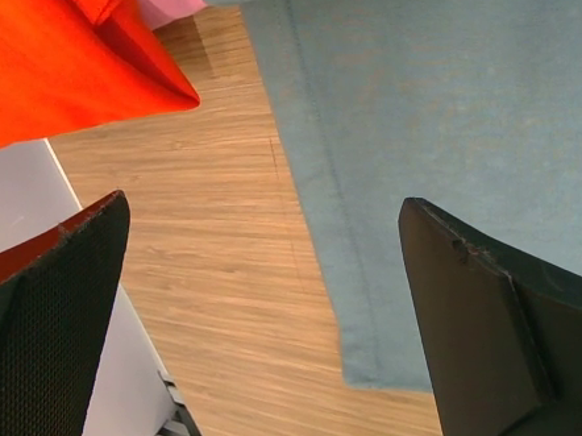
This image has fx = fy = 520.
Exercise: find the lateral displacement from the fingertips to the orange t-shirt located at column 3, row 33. I'd say 100mm to the left.
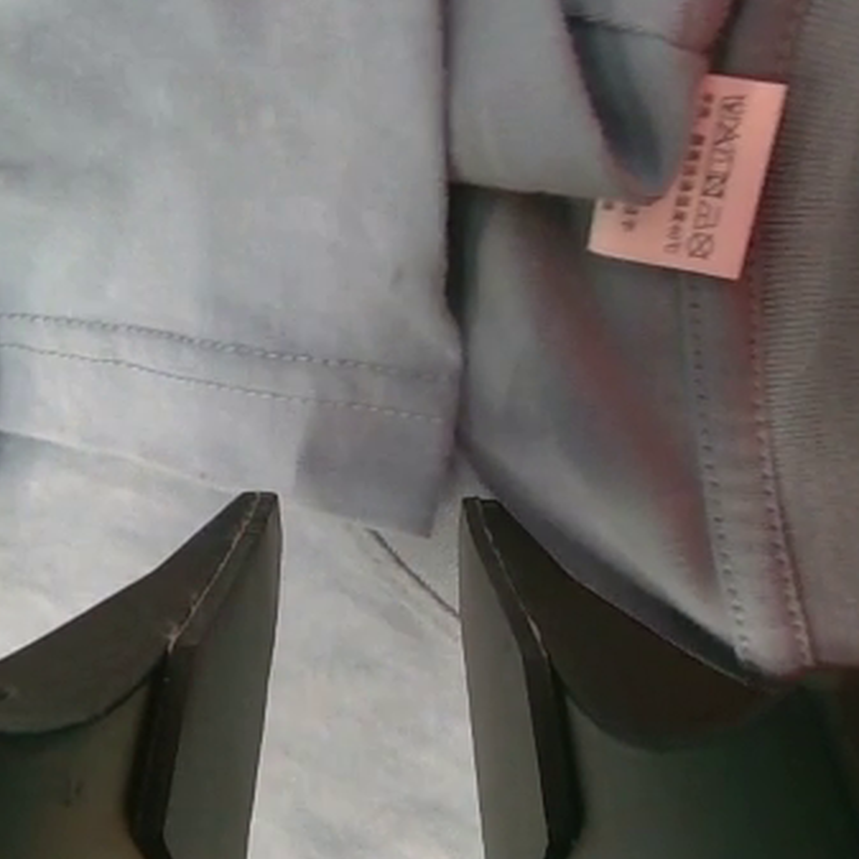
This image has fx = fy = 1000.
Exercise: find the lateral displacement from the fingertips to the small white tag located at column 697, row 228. I'd say 43mm to the right.
